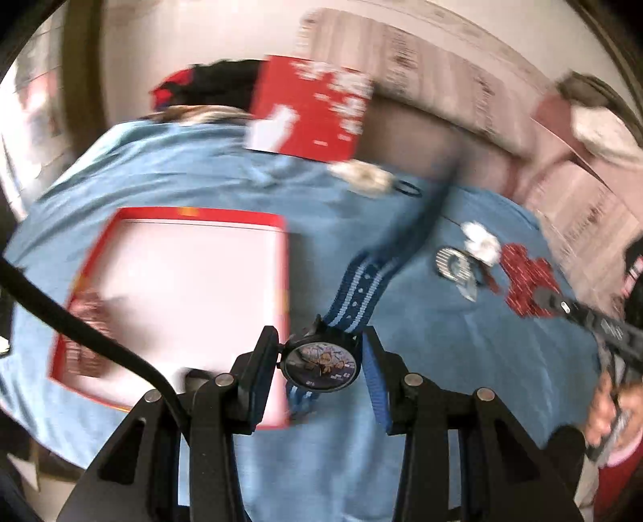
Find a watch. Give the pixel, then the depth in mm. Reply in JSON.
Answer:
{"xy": [322, 363], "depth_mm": 113}

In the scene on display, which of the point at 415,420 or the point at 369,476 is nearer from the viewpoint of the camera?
the point at 415,420

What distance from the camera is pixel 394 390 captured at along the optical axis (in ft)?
0.240

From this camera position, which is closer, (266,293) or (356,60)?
(266,293)

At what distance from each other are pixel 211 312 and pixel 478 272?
1.463ft

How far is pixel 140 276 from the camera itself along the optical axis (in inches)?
9.82

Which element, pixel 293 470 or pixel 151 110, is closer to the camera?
pixel 293 470

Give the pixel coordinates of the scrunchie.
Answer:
(527, 277)

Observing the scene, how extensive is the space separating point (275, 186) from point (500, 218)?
0.612 metres

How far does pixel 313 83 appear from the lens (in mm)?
420

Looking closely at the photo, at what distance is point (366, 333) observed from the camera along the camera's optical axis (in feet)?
0.366

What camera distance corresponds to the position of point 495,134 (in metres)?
0.486

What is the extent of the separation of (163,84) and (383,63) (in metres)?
0.749

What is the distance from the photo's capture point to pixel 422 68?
1.432ft

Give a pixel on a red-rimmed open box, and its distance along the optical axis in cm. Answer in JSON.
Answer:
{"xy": [181, 305], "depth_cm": 24.2}

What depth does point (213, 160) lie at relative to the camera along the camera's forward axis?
1.465 ft

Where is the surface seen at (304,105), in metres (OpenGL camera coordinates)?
(-0.032, 0.351, -0.447)

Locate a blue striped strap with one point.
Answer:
(358, 293)

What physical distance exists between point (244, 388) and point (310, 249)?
277 millimetres

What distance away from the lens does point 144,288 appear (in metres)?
0.241

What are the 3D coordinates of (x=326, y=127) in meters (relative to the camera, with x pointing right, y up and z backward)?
(0.016, 0.307, -0.476)
